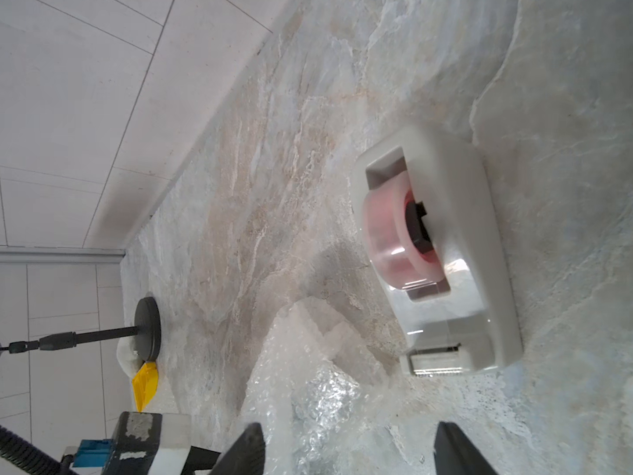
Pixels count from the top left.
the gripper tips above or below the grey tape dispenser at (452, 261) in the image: Below.
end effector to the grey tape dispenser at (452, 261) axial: 2.4 in.
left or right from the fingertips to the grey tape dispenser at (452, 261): Right.
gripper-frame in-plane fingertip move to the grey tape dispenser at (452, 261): 1.8 in to the right; 1.1 in up.
